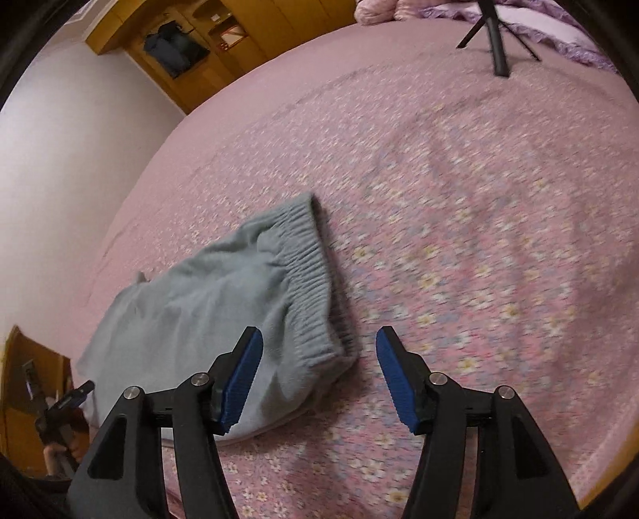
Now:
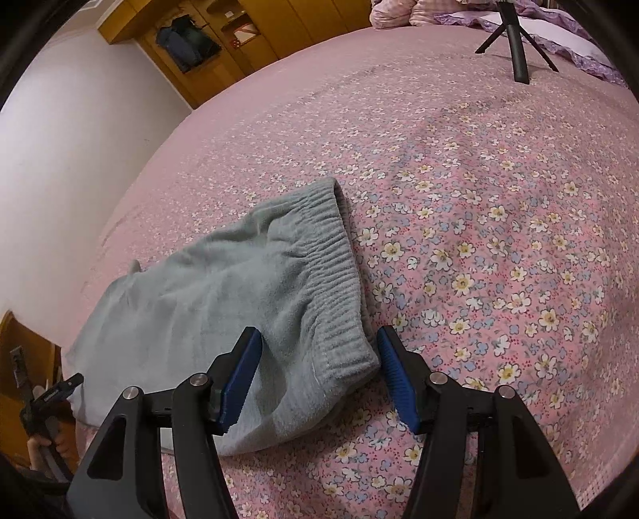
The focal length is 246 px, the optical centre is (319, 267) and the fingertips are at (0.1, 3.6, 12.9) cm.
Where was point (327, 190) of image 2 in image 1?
[304, 205]
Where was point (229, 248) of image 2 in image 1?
[224, 258]
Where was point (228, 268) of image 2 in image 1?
[224, 277]
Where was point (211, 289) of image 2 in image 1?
[211, 296]
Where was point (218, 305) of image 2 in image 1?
[217, 310]
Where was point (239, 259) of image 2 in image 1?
[233, 268]
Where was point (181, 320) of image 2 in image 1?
[185, 326]
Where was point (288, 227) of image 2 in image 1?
[272, 240]
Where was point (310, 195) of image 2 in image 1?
[290, 210]
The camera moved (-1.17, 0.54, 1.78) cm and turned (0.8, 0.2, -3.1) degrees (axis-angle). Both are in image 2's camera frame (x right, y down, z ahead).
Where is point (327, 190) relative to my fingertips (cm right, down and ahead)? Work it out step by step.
Same point in image 1: (304, 205)
Lens distortion: too large to triangulate
Depth ~ 13.7 cm
Right of the camera = (x - centre x) * depth / focal length = (327 - 319) * 13.7 / 246 = 0.4 cm
Down from the camera = (y - centre y) * depth / focal length = (190 - 267) * 13.7 / 246 = -4.3 cm
From the fingertips = (right, down, depth) - fingertips = (0.4, -4.3, 13.7) - (0.1, 3.6, 12.9) = (0.3, -7.9, 0.8) cm
Between the fingers? no
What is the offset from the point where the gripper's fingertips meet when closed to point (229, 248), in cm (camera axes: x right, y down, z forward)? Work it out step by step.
Same point in image 1: (224, 258)
Lens distortion: small
Without the rotation = (224, 258) rotated by (-0.8, -0.2, 3.1) degrees = (224, 256)
Disparity in y = 256 - 248 = 8 px, too small to triangulate
Depth ~ 15.7 cm
Right of the camera ~ -6.1 cm
Down from the camera ~ -1.3 cm
From the fingertips = (right, down, depth) - fingertips = (-6.1, -1.3, 15.7) - (0.1, 3.6, 12.9) = (-6.2, -4.9, 2.8) cm
Between the fingers? no
